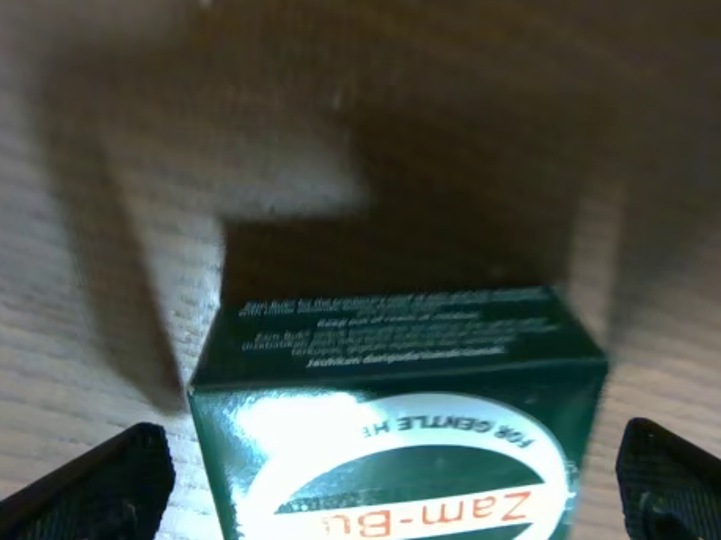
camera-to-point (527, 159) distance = 0.087 meters
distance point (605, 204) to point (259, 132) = 0.063 meters
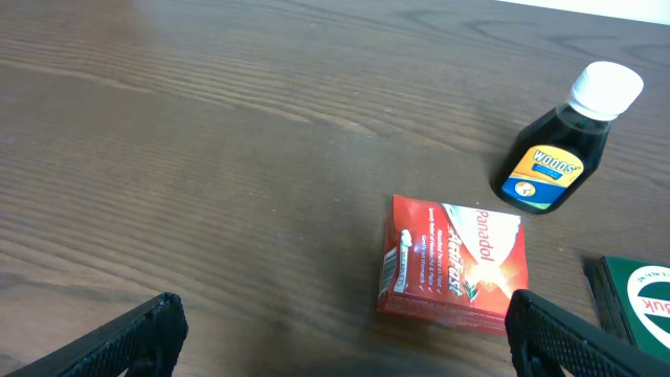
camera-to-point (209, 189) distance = 0.264 meters
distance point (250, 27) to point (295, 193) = 0.263 meters
